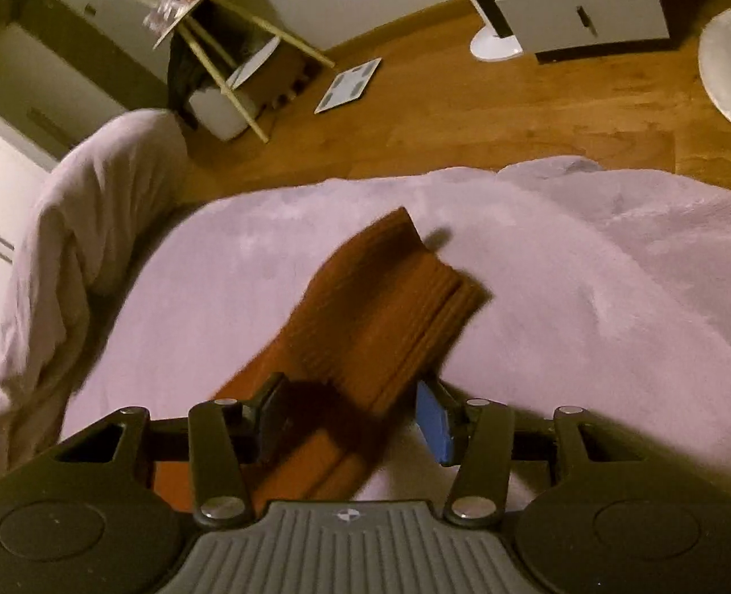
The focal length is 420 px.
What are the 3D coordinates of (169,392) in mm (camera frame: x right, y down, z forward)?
(-128, 64, 253)

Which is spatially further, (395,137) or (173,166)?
(395,137)

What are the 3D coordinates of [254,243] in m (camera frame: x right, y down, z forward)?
(-0.072, -0.035, 0.268)

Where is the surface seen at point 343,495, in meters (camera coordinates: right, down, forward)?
(-0.008, 0.073, 0.145)

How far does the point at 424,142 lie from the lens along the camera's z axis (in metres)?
1.045

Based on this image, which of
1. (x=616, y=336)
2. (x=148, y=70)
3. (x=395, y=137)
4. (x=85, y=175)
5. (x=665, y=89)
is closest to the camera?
(x=616, y=336)

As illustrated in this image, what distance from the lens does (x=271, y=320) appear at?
0.212 m

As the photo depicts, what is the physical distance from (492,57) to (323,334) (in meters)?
1.169

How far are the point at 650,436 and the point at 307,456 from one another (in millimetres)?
121

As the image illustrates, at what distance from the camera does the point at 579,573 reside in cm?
4.1

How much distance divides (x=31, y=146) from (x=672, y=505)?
2223 millimetres

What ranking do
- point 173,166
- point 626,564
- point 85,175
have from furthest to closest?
point 173,166
point 85,175
point 626,564

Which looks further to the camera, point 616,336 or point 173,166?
point 173,166

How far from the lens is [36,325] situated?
0.374 m

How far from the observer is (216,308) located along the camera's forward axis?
25.8cm

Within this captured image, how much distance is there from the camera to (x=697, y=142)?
580 mm

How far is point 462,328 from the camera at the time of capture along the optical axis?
0.154 meters

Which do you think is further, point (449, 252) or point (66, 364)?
point (66, 364)

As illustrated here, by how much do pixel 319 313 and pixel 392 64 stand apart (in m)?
1.459

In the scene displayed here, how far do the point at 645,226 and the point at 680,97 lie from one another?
847 millimetres

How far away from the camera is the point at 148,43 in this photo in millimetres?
1949

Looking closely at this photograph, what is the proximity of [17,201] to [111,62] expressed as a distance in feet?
4.920

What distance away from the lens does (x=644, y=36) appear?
672mm
